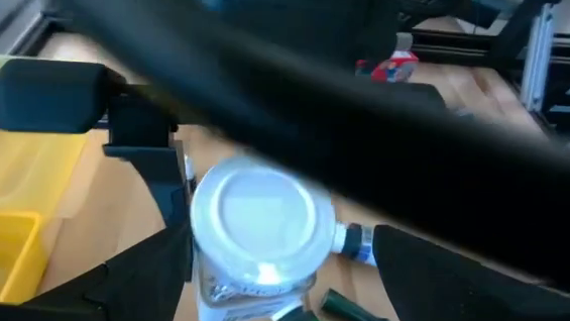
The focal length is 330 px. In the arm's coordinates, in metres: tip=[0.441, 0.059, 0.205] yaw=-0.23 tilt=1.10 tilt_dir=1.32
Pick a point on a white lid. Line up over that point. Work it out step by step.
White lid: at (255, 219)
Spot straight below the gripper: (283, 236)
Offset right in the image ≈ -0.010 m
Offset up in the image ≈ -0.003 m
Image right, in the arm's axes = (cos(yaw), sin(yaw)) = (cos(-0.23), sin(-0.23)) = (0.974, -0.228)
Image up, in the arm's axes = (-sin(yaw), cos(yaw)) = (0.228, 0.974)
Move = offset right * image right + offset up * image up = -0.010 * (0.974, -0.228) + (-0.003) * (0.228, 0.974) = (-0.010, -0.001) m
Target = tip + move = (0.441, 0.059) + (-0.010, -0.001) = (0.431, 0.058) m
Distance to move = sqrt((-0.010)^2 + (-0.001)^2) = 0.010 m
Already lined up (within 0.02 m)? 0.010 < 0.02, so yes
